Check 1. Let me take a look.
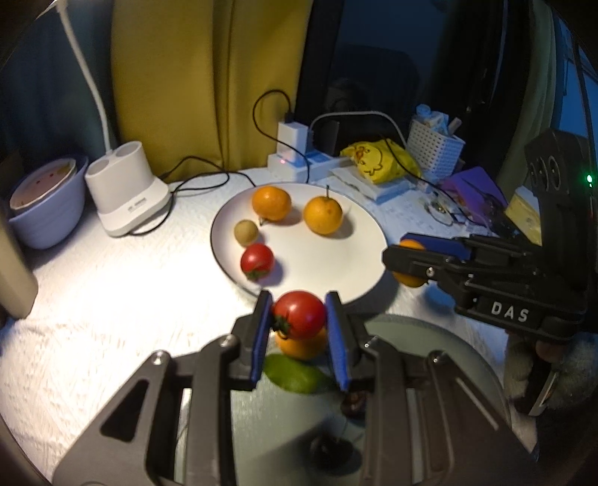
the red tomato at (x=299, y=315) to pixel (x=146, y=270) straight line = 174 millimetres
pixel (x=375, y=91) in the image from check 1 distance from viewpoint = 426 millimetres
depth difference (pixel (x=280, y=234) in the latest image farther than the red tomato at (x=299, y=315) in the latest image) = 143 millimetres
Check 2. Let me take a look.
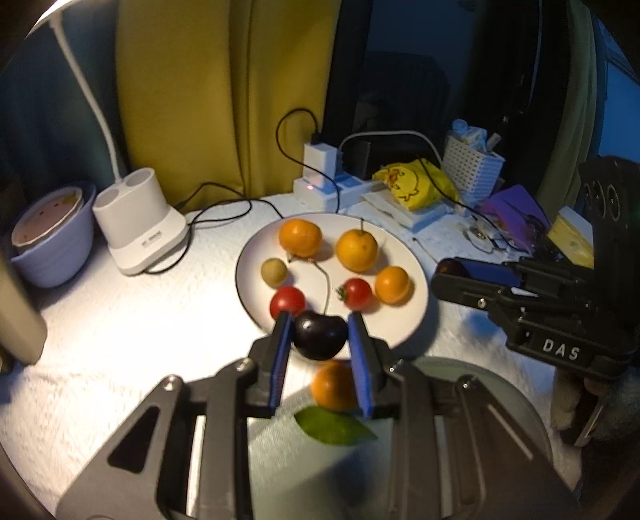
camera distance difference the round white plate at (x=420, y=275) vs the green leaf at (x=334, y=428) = 86 millimetres
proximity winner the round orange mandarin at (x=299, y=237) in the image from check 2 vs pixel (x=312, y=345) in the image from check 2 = Pixel (x=312, y=345) in the image from check 2
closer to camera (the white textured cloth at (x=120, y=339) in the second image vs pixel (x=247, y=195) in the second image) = The white textured cloth at (x=120, y=339) in the second image
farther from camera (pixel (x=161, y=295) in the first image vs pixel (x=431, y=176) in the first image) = Pixel (x=431, y=176) in the first image
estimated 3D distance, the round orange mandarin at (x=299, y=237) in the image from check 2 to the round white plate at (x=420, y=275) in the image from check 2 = 123 millimetres
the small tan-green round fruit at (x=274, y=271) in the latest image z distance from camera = 214 millimetres
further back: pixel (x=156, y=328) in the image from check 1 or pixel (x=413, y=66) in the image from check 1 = Pixel (x=413, y=66) in the image from check 1
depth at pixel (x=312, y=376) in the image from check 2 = 172 millimetres
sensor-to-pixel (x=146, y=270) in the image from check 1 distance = 192 millimetres
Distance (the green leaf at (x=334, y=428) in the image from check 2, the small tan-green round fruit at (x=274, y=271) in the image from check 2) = 138 millimetres
